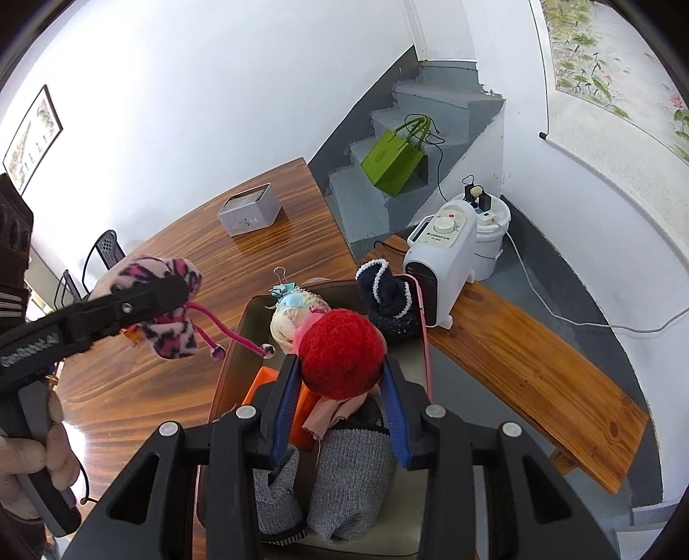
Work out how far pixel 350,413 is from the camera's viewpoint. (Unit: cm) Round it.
18 centimetres

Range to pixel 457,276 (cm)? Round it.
52 centimetres

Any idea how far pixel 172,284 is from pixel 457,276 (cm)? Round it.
52 centimetres

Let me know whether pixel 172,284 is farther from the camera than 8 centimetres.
Yes

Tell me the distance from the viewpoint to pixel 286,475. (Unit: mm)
139 millimetres

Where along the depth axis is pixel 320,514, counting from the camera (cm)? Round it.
13 centimetres

